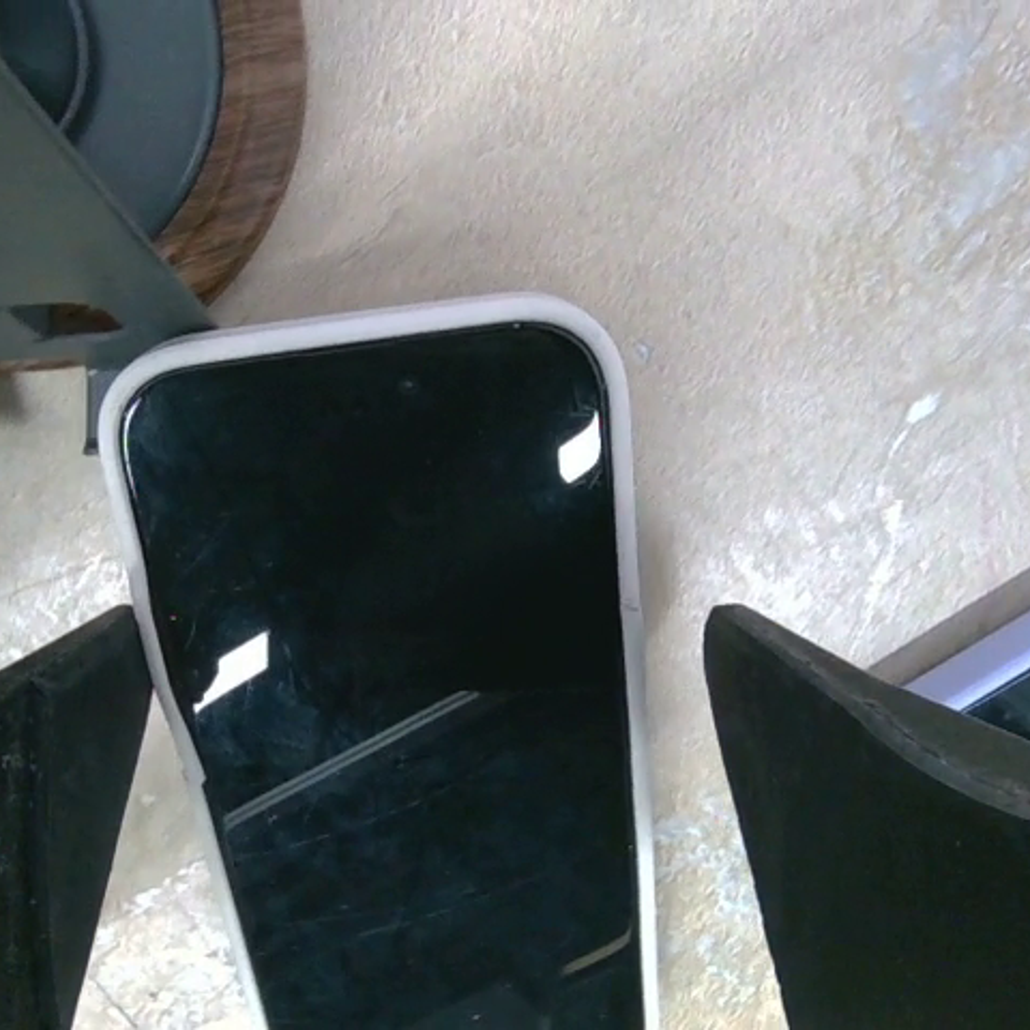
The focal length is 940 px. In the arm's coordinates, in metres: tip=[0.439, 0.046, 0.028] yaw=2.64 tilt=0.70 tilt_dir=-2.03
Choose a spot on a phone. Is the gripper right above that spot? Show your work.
Phone: pixel (368, 462)
Where the gripper would land: (430, 625)
Error right in the image ≈ -0.008 m
Error up in the image ≈ 0.027 m
Image right, in the arm's axes = (cos(yaw), sin(yaw)) = (cos(2.64), sin(2.64)) = (-0.877, 0.481)
Image up, in the arm's axes = (-sin(yaw), cos(yaw)) = (-0.481, -0.877)
Move = error right × image right + error up × image up = -0.008 × (-0.877, 0.481) + 0.027 × (-0.481, -0.877) = (-0.006, -0.028) m
New position = tip + move = (0.439, 0.046) + (-0.006, -0.028) = (0.433, 0.018) m
Length of the move = √((-0.006)² + (-0.028)²) = 0.029 m
Lined up (within 0.02 m)? 0.029 ≥ 0.02, so no
